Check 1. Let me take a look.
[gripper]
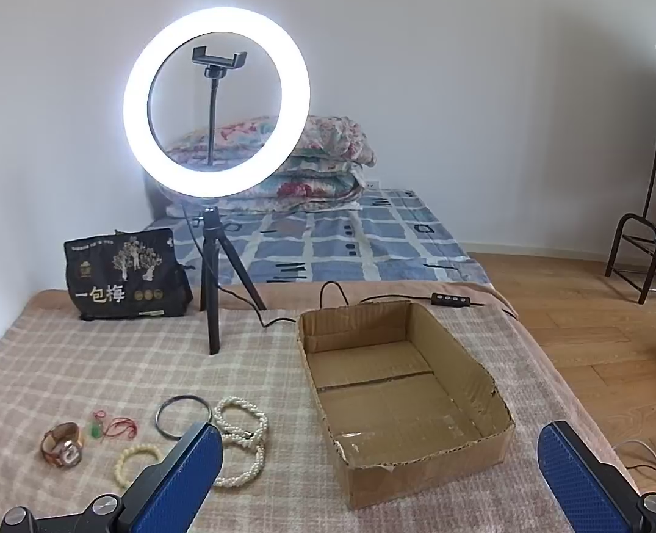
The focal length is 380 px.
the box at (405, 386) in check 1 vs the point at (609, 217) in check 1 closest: box at (405, 386) in check 1
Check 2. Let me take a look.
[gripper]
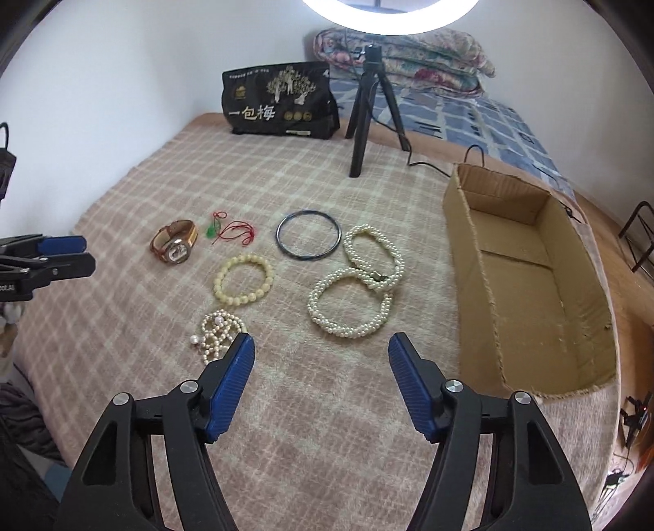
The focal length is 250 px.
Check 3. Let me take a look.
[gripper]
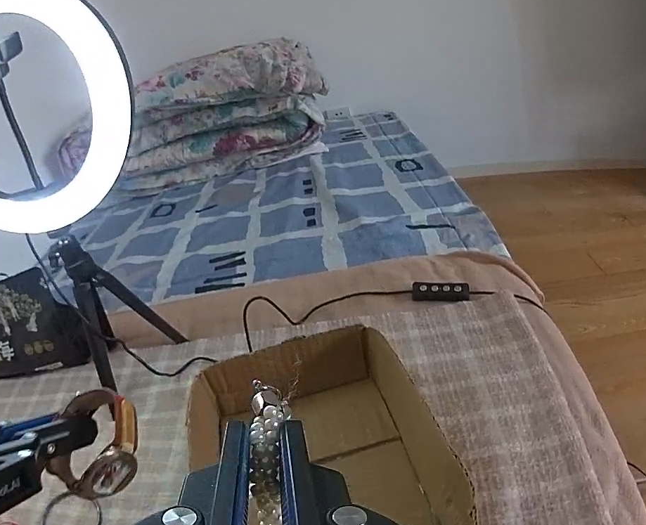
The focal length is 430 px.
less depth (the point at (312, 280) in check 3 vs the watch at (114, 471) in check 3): watch at (114, 471) in check 3
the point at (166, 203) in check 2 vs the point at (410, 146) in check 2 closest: point at (166, 203) in check 2
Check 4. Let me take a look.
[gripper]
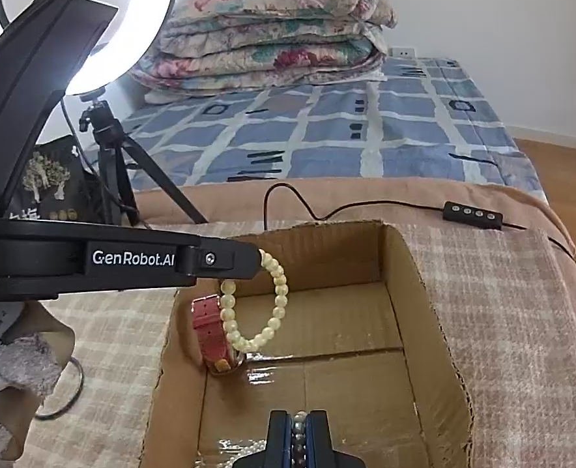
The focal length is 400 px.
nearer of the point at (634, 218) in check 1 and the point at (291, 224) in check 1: point at (291, 224) in check 1
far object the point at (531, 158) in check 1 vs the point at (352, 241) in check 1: point at (531, 158) in check 1
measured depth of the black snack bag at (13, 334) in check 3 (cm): 47.1
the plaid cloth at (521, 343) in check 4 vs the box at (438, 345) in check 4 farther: plaid cloth
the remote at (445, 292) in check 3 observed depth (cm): 49.3
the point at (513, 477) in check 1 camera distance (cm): 29.1
